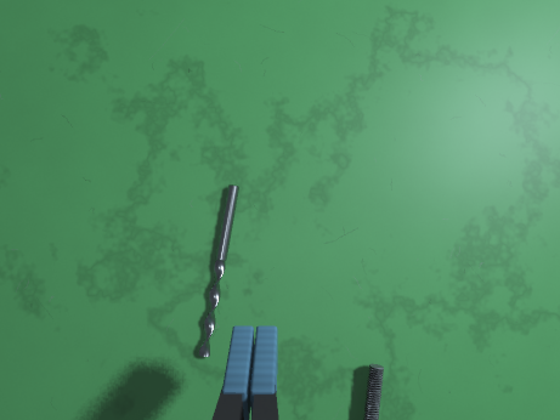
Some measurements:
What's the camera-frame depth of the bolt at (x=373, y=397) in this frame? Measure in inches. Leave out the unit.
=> 6.2
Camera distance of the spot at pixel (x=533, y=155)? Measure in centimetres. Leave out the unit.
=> 17.8
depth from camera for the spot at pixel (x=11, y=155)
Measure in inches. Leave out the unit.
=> 6.5
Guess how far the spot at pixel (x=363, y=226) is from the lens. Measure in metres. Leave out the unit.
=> 0.171
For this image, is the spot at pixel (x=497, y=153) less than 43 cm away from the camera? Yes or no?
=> Yes.
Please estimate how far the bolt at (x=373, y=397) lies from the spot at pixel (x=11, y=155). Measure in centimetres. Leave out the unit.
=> 17.3
